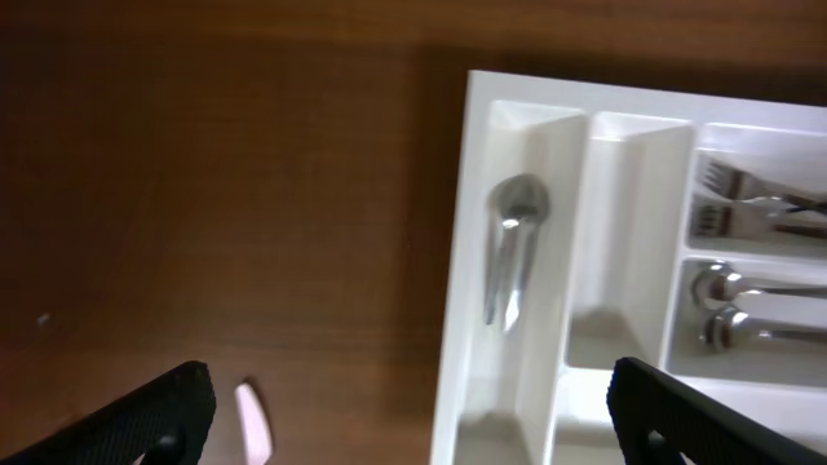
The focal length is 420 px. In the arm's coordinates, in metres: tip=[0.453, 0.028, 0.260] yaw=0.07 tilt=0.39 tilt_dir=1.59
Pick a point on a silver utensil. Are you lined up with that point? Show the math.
Silver utensil: at (521, 194)
Going straight down, the gripper lands at: (407, 251)
Gap right in the picture ≈ 0.096 m
Gap up in the picture ≈ 0.050 m
Picture right, in the arm's axes = (cos(yaw), sin(yaw)) = (cos(0.07), sin(0.07)) = (0.998, 0.070)
Picture up, in the arm's axes = (-sin(yaw), cos(yaw)) = (-0.070, 0.998)
Move = gap right × picture right + gap up × picture up = 0.096 × (0.998, 0.070) + 0.050 × (-0.070, 0.998) = (0.092, 0.057) m
Goal = tip + move = (0.453, 0.028) + (0.092, 0.057) = (0.545, 0.085) m
Distance to move = √(0.092² + 0.057²) = 0.108 m
Lined up (within 0.02 m)? 0.108 ≥ 0.02, so no
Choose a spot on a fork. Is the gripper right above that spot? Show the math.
Fork: at (737, 185)
Going straight down, the gripper lands at: (407, 251)
Gap right in the picture ≈ 0.284 m
Gap up in the picture ≈ 0.060 m
Picture right, in the arm's axes = (cos(yaw), sin(yaw)) = (cos(0.07), sin(0.07)) = (0.998, 0.070)
Picture up, in the arm's axes = (-sin(yaw), cos(yaw)) = (-0.070, 0.998)
Move = gap right × picture right + gap up × picture up = 0.284 × (0.998, 0.070) + 0.060 × (-0.070, 0.998) = (0.279, 0.080) m
Goal = tip + move = (0.453, 0.028) + (0.279, 0.080) = (0.732, 0.108) m
Distance to move = √(0.279² + 0.080²) = 0.290 m
Lined up (within 0.02 m)? 0.290 ≥ 0.02, so no
